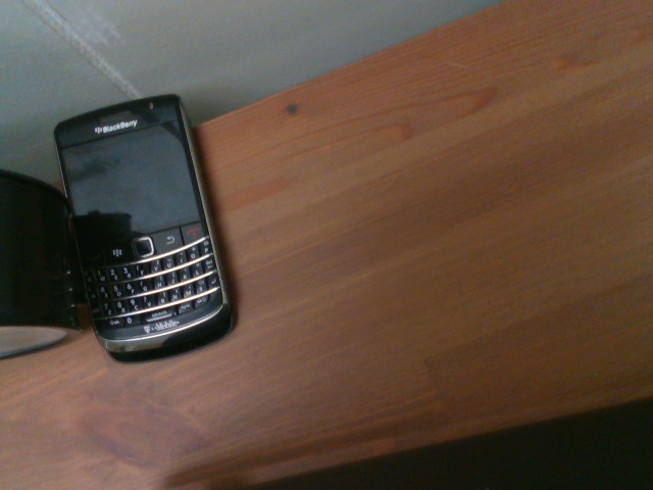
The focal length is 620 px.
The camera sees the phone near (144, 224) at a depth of 26.1 centimetres.
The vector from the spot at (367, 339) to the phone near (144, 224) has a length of 10.6 centimetres.
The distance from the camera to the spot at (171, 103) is 26.6 centimetres.
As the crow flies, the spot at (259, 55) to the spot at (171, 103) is 5.8 centimetres.
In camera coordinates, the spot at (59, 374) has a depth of 26.9 centimetres.
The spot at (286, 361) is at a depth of 26.5 centimetres.
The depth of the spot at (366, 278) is 26.7 centimetres.
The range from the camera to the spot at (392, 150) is 27.2 centimetres.
